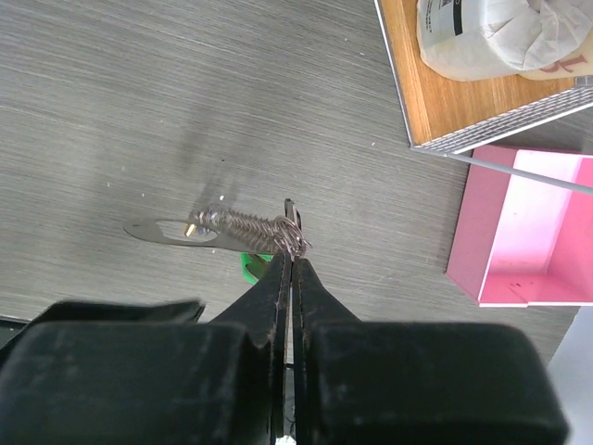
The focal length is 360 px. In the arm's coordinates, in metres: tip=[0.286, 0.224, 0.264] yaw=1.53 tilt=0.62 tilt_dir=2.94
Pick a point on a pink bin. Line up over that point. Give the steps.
Pink bin: pixel (522, 252)
Spot straight below the gripper: (268, 179)
Offset right in the image ~ 0.320 m
Offset up in the image ~ -0.097 m
Image right, in the arm's axes = (cos(yaw), sin(yaw)) = (cos(1.53), sin(1.53)) = (0.041, 0.999)
Image up, in the arm's axes = (-sin(yaw), cos(yaw)) = (-0.999, 0.041)
Move = offset right * image right + offset up * image up = 0.320 * (0.041, 0.999) + (-0.097) * (-0.999, 0.041) = (0.110, 0.316) m
Target = tip + move = (0.286, 0.224) + (0.110, 0.316) = (0.396, 0.540) m
Distance to move = sqrt(0.110**2 + 0.316**2) = 0.335 m
Lined up before moving (within 0.02 m)? 0.335 >= 0.02, so no
